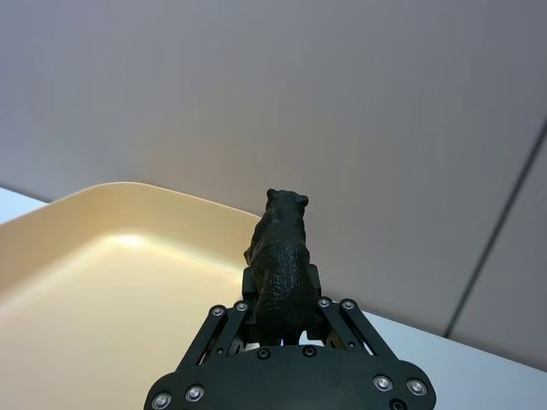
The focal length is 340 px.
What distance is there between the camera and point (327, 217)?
1.165ft

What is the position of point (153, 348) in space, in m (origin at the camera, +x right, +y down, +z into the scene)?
(-0.109, 0.131, 0.305)

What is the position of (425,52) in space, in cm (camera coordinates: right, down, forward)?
(11.7, -11.7, 25.6)

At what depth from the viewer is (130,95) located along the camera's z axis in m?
0.377

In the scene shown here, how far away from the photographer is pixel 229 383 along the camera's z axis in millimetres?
105

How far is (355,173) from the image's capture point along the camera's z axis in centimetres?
32.2

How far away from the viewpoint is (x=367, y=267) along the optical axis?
1.192ft

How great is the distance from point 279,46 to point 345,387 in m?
0.276

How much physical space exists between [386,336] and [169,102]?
0.340 metres

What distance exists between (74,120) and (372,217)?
0.380 meters

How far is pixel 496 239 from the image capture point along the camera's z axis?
29.8 centimetres

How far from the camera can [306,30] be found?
0.923ft

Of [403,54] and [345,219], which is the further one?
[345,219]

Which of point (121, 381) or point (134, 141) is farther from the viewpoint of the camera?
point (134, 141)

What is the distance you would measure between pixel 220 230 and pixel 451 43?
290 mm

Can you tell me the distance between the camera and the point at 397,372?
0.348 ft

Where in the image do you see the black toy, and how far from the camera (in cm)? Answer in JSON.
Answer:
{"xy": [280, 257], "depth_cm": 14.6}

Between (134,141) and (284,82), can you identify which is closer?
(284,82)
